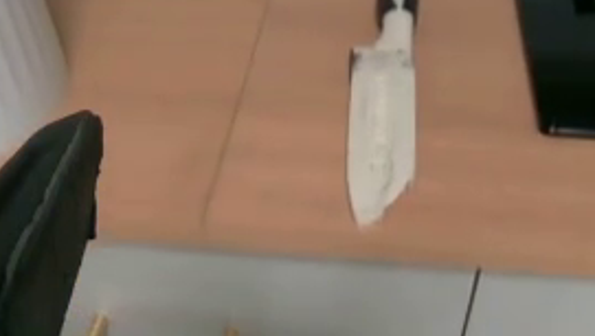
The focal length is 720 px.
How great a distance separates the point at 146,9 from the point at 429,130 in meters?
0.25

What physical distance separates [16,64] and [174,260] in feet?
0.49

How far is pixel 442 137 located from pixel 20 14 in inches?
10.44

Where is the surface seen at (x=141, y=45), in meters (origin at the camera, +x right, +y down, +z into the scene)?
(-0.114, -0.091, 0.531)

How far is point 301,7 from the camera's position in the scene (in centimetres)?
56.4

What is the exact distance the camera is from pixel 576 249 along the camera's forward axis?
0.40 meters

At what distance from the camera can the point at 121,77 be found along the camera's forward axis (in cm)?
50.3

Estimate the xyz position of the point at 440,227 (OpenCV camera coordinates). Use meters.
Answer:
(0.081, 0.034, 0.407)

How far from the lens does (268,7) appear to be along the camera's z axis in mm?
564

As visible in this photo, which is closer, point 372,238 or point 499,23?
point 372,238

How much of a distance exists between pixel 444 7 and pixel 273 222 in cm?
25.8

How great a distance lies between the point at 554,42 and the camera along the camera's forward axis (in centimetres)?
52.8

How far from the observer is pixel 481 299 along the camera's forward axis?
46.3 cm

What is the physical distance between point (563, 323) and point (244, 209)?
0.755 feet

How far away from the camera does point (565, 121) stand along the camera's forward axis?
1.530 feet

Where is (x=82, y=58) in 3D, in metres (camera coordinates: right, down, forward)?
(-0.154, -0.079, 0.520)

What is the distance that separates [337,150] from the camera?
45.0 centimetres

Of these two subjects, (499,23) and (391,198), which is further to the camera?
(499,23)

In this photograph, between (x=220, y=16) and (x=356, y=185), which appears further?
(x=220, y=16)

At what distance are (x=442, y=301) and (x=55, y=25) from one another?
0.35 meters

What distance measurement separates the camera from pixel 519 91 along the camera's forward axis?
0.49 meters
